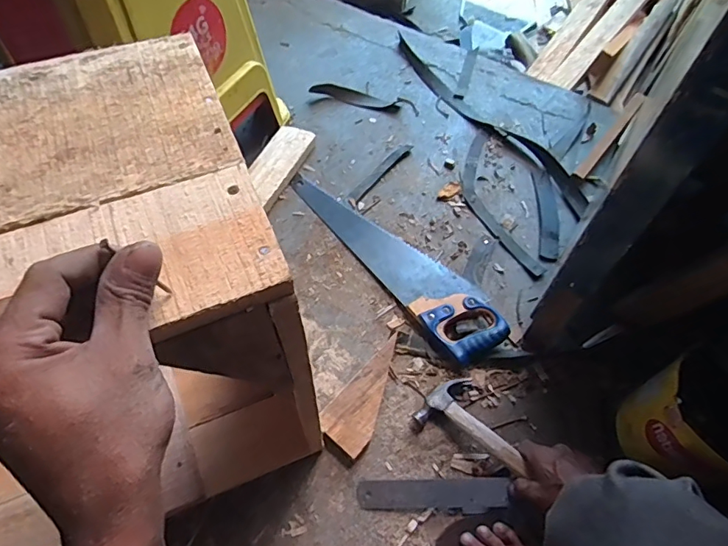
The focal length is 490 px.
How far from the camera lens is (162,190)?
1.025 ft

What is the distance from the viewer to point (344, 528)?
2.117 ft

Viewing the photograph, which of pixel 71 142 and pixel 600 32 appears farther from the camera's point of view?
pixel 600 32

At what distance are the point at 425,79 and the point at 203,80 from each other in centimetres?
79.9

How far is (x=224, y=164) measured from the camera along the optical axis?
32.4cm

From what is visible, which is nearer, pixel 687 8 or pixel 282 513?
pixel 282 513

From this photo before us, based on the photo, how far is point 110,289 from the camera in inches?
9.10

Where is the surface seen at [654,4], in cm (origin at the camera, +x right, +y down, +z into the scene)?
(72.9, -67.5, 123.9)

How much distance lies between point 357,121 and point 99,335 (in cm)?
86.6

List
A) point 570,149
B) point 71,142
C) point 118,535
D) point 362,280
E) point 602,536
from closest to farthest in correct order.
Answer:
point 118,535, point 602,536, point 71,142, point 362,280, point 570,149

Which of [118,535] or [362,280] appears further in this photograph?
[362,280]

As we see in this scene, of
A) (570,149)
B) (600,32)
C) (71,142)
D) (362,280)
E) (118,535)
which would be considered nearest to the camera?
(118,535)

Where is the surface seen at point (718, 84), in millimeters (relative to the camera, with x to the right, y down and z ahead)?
(282, -150, 391)

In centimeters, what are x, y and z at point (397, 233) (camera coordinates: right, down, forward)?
(5.9, -7.0, 87.2)

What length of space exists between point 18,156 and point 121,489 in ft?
0.772

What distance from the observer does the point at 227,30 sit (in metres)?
0.781

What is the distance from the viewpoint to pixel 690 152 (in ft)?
1.404

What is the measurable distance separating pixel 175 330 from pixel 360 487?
19.04 inches

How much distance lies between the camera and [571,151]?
982mm

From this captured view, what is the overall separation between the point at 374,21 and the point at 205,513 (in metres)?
1.069

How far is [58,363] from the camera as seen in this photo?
203mm

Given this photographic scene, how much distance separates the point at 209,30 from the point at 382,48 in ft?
1.601

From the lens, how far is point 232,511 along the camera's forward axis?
643mm
